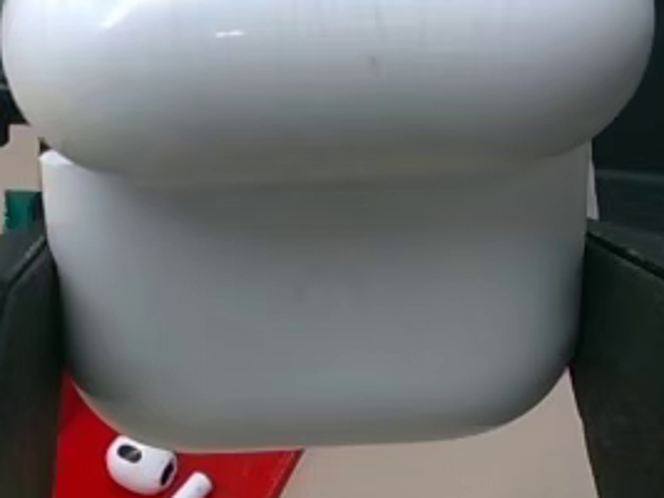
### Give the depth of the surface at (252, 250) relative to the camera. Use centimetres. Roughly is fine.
9 centimetres

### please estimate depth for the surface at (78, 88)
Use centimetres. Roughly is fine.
7 centimetres

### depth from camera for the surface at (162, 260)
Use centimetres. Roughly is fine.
9 centimetres

